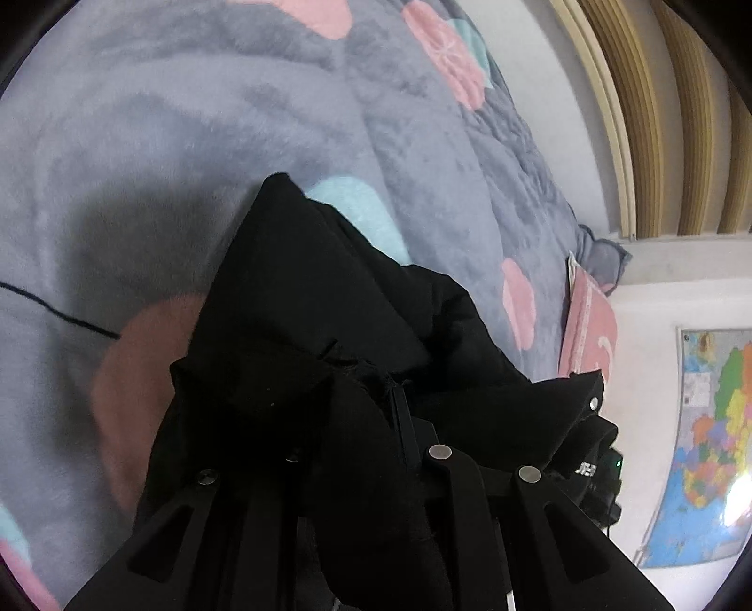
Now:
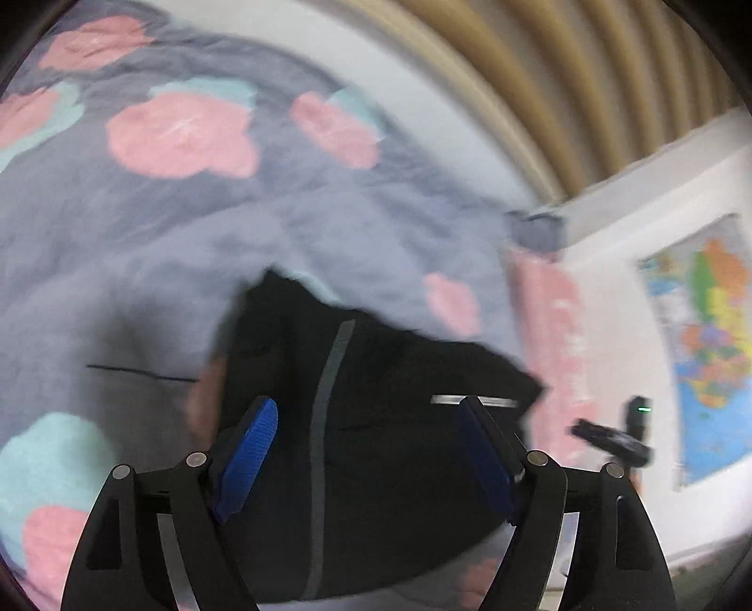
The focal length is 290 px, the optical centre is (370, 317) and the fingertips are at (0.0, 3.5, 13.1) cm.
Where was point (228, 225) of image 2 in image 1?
[276, 77]
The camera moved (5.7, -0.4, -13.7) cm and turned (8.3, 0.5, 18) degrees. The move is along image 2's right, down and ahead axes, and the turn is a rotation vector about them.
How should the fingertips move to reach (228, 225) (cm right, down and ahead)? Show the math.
Same point in image 1: (276, 77)
Lens distortion: too large to triangulate
Depth ≈ 28.5 cm
Right of the camera ≈ -16.0 cm
Down from the camera ≈ -10.4 cm
Offset = (right, down, depth) − fingertips = (-16.0, -10.4, 28.5) − (0.0, 3.5, 13.1) = (-16.0, -13.9, 15.4) cm
Would closing now pinch that exact spot? no
